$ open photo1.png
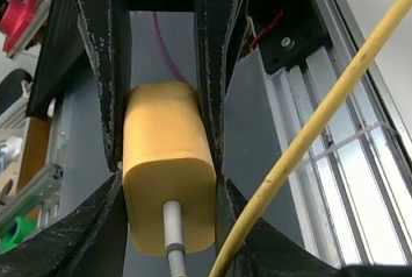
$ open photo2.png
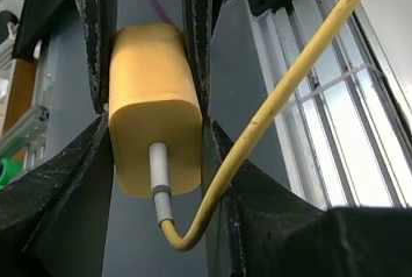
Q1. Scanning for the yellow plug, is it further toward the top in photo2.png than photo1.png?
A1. Yes.

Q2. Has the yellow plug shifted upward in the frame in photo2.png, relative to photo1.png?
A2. Yes.

